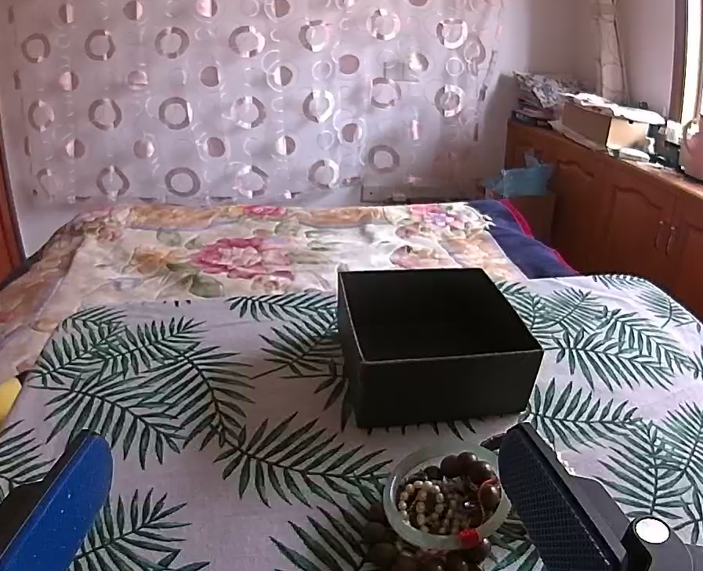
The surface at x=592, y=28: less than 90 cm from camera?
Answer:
no
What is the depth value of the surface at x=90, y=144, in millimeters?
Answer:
about 1873 mm
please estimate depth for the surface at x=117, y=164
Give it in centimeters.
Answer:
about 194.8 cm
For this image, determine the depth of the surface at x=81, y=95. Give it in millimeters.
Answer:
about 1763 mm
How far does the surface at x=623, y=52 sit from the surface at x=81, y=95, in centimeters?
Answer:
about 248.2 cm
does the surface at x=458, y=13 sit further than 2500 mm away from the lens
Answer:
no
